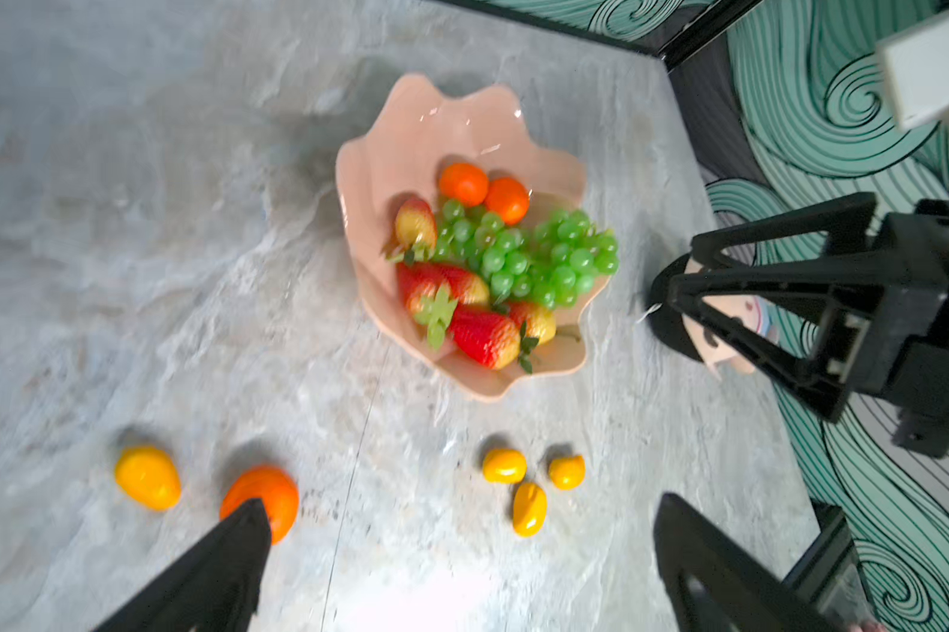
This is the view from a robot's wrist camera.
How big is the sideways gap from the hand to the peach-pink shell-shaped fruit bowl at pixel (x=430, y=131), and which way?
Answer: Left by 1.1 inches.
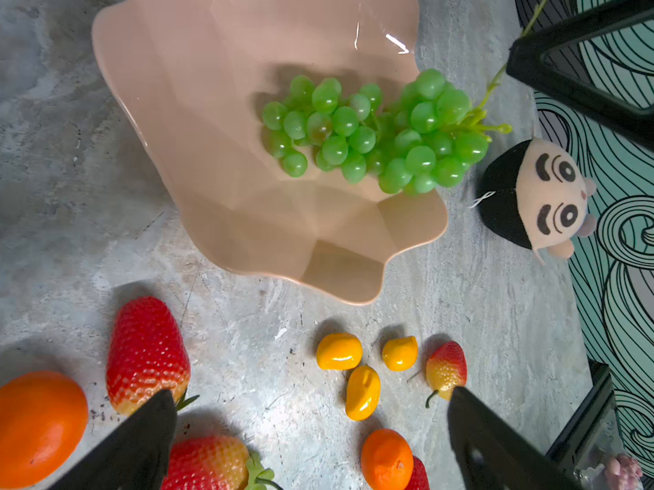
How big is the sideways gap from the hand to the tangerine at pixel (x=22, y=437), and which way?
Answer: Left by 4.9 inches.
